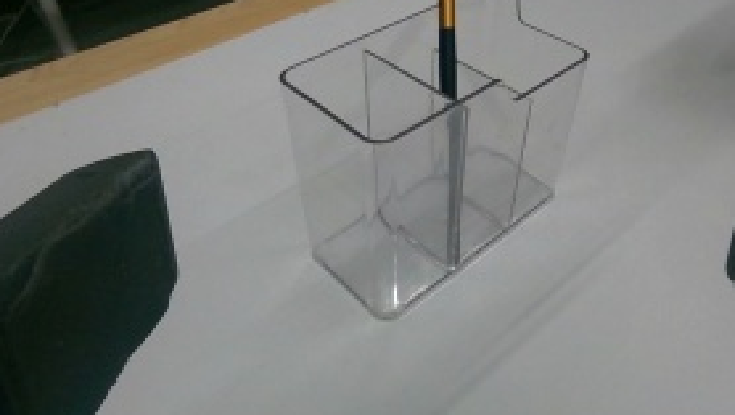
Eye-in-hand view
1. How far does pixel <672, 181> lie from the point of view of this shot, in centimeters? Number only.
31.4
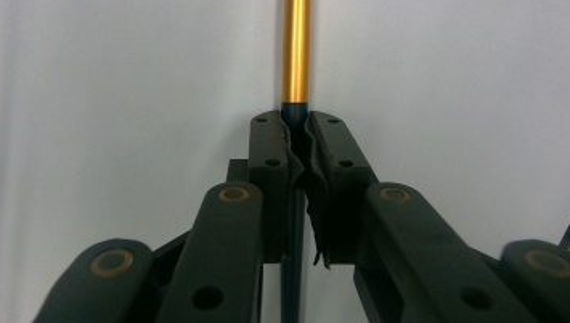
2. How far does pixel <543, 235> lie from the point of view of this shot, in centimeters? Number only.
12.4
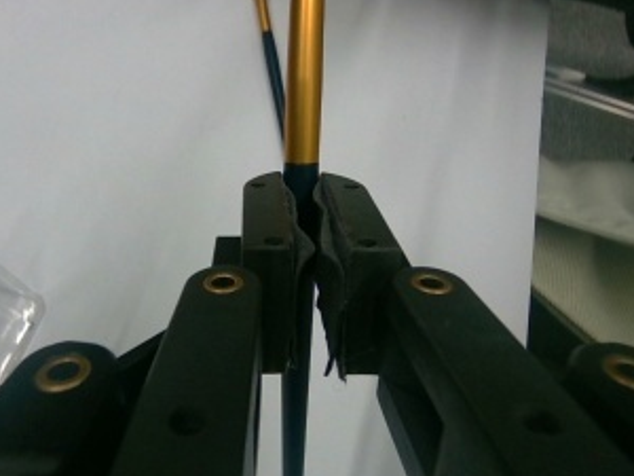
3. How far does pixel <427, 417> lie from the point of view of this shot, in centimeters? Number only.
7.0
